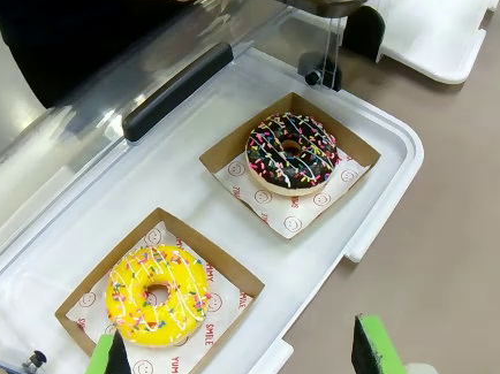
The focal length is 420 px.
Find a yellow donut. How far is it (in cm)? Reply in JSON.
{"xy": [144, 323], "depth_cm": 33.8}
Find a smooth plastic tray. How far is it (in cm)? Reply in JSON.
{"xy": [146, 174], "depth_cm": 45.6}
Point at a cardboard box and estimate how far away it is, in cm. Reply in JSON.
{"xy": [209, 251], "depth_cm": 38.1}
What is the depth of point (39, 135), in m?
0.25
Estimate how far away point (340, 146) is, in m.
0.44
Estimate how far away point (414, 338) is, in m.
0.35
